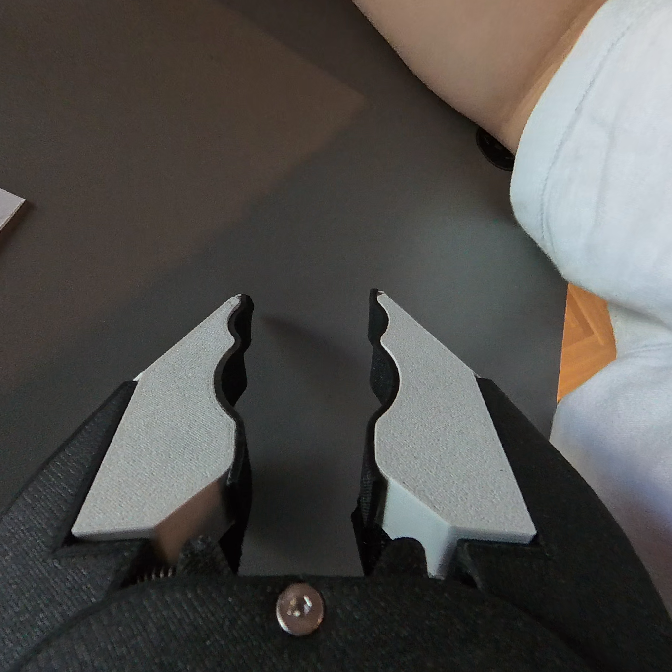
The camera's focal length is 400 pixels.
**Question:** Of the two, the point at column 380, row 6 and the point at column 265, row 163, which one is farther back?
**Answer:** point at column 380, row 6

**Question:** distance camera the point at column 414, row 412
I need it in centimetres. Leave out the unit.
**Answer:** 8.6

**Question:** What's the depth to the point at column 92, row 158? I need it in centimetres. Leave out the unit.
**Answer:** 15.2

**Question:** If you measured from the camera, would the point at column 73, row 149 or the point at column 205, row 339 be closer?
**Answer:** point at column 205, row 339

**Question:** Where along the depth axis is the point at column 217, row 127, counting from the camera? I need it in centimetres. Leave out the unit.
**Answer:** 18.1

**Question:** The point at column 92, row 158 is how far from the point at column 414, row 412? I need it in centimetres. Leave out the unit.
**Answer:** 15.8

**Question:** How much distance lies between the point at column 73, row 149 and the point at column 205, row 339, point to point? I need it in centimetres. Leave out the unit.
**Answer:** 11.1

